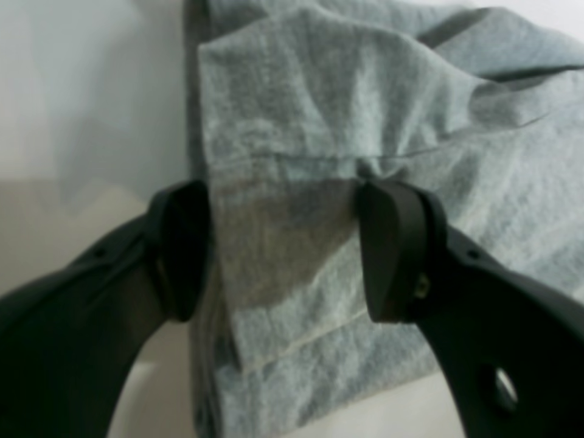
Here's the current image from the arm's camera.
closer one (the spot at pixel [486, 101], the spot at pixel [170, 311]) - the spot at pixel [170, 311]
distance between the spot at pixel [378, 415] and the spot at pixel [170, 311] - 0.154m
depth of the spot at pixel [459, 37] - 0.135m
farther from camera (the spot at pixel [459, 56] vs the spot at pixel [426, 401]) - the spot at pixel [426, 401]
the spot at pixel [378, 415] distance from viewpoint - 0.187m
